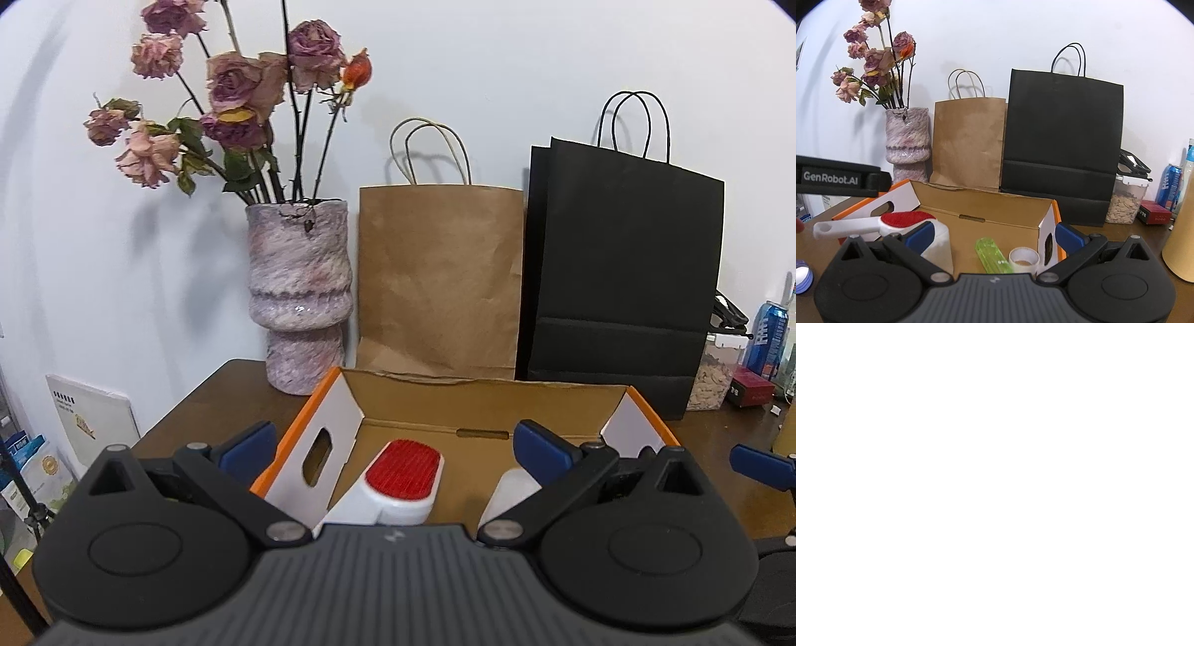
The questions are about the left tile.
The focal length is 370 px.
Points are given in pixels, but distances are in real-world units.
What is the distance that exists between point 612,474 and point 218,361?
638mm

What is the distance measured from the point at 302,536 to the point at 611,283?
41.4cm

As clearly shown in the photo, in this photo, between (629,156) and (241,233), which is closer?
(629,156)

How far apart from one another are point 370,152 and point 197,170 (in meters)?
0.228

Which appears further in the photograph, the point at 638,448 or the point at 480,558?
the point at 638,448

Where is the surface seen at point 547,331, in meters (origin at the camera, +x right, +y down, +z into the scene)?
(0.169, 0.001, 0.393)

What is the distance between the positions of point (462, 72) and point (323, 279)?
335mm

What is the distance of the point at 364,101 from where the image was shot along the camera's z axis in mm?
433

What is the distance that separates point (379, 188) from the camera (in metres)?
0.441

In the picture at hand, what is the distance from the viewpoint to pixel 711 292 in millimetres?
339

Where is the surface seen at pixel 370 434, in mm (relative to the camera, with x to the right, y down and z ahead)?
(-27, 110, 387)

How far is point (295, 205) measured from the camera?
370 millimetres

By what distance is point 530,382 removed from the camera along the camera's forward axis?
0.366 meters

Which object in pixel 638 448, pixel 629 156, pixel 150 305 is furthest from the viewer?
pixel 150 305

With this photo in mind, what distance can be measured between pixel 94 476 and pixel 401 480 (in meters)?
0.207

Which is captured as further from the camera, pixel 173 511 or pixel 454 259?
pixel 454 259

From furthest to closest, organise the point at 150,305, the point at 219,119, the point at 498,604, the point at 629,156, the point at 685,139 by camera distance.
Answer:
the point at 150,305, the point at 685,139, the point at 629,156, the point at 219,119, the point at 498,604

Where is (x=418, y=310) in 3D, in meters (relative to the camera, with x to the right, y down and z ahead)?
(0.026, -0.025, 0.451)

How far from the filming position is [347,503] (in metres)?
0.206

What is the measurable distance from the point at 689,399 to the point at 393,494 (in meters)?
0.435

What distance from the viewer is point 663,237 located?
33.9 centimetres

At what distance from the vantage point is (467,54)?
391mm

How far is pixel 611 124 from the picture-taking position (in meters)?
0.395
